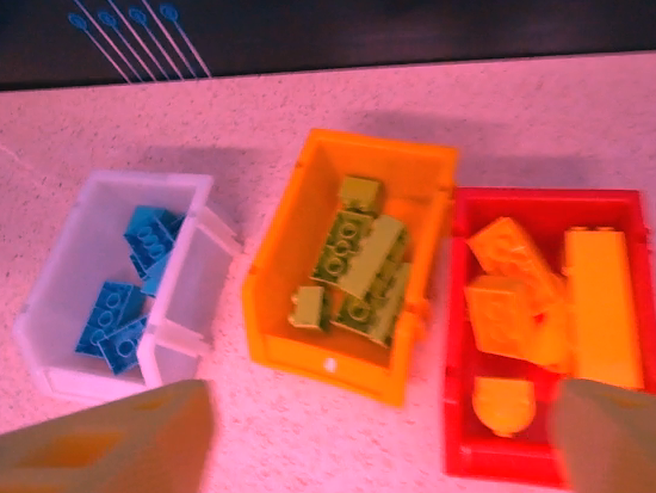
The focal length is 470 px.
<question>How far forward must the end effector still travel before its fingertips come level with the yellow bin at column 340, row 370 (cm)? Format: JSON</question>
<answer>{"value_cm": 17.6}</answer>
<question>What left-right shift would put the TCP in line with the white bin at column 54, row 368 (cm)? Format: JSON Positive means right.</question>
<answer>{"right_cm": -25.1}</answer>
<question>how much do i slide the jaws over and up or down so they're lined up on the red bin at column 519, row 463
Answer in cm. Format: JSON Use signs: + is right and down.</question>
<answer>{"right_cm": 8.2, "down_cm": 17.3}</answer>
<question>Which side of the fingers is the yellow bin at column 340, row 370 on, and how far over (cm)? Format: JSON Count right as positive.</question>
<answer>{"right_cm": -2.8}</answer>
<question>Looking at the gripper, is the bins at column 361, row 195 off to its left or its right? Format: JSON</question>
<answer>{"value": "left"}</answer>
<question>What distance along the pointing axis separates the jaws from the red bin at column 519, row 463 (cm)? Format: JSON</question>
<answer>{"value_cm": 11.6}</answer>
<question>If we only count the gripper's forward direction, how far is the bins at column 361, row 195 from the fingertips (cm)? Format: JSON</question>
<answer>{"value_cm": 29.0}</answer>
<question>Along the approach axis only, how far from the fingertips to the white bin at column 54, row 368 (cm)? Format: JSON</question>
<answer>{"value_cm": 20.2}</answer>
